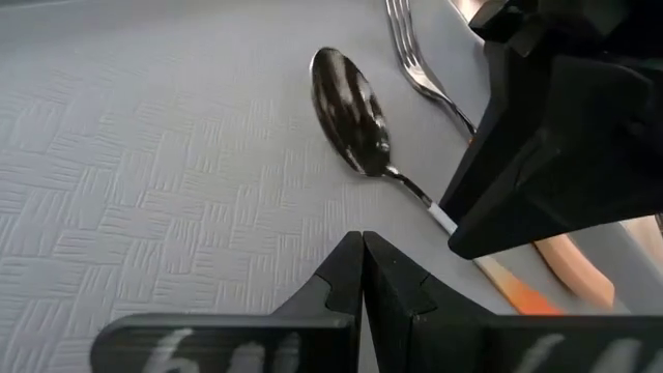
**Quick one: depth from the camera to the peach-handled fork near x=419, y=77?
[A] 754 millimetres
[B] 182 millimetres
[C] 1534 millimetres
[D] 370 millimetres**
B

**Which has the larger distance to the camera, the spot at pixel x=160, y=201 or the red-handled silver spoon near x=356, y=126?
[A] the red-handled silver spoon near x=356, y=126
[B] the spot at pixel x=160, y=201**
A

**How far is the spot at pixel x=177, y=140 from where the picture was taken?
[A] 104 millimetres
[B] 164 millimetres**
A

